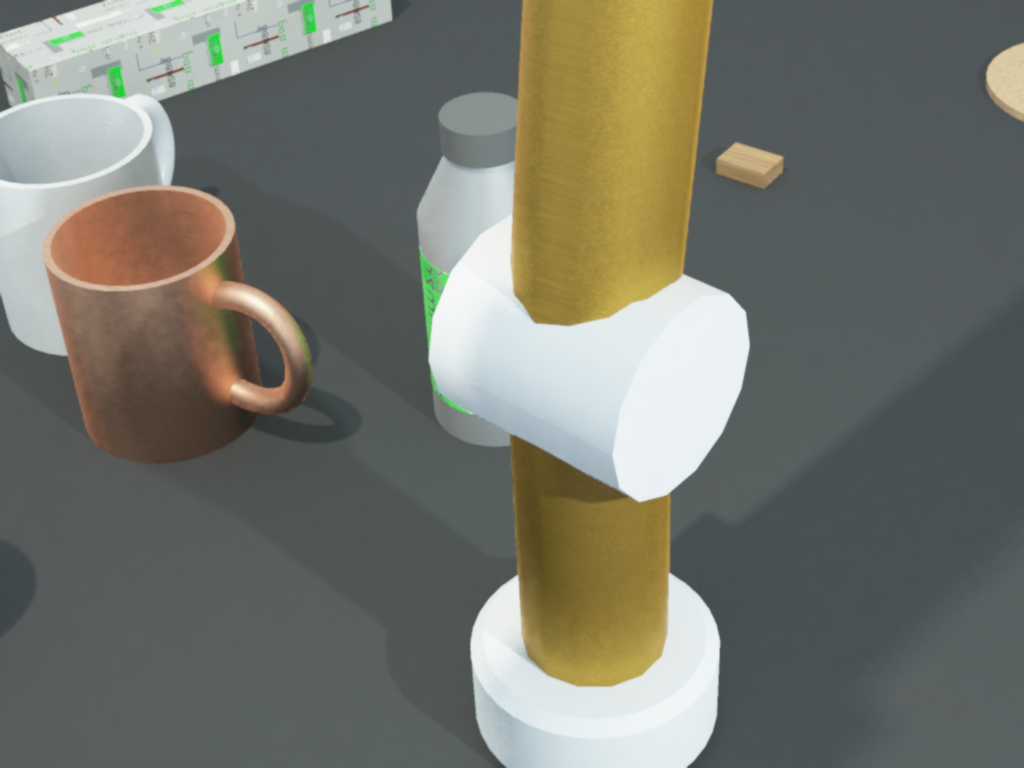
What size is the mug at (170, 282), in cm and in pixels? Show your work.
Physical size: about 10.4 cm
Opposite edges: (146, 186), (213, 451)
Apparent size = sqrt((213 - 146)^2 + (451 - 186)^2) = 273 px
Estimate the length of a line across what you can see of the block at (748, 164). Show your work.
Physical size: about 2.9 cm
Opposite edges: (719, 156), (779, 174)
Apparent size = sqrt((779 - 719)^2 + (174 - 156)^2) = 63 px
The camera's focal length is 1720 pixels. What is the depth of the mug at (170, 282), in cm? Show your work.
Distance = focal length * physical size / apparent size = 1720 * 10.4 / 273 = 65.5 cm
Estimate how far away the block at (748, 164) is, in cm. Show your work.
Distance = focal length * physical size / apparent size = 1720 * 2.9 / 63 = 79.2 cm
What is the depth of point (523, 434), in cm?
45.4
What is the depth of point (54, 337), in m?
0.706
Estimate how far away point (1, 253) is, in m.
0.690
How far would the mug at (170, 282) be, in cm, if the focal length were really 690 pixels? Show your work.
Distance = focal length * physical size / apparent size = 690 * 10.4 / 273 = 26.3 cm
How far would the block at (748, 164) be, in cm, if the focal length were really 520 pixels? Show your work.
Distance = focal length * physical size / apparent size = 520 * 2.9 / 63 = 23.9 cm
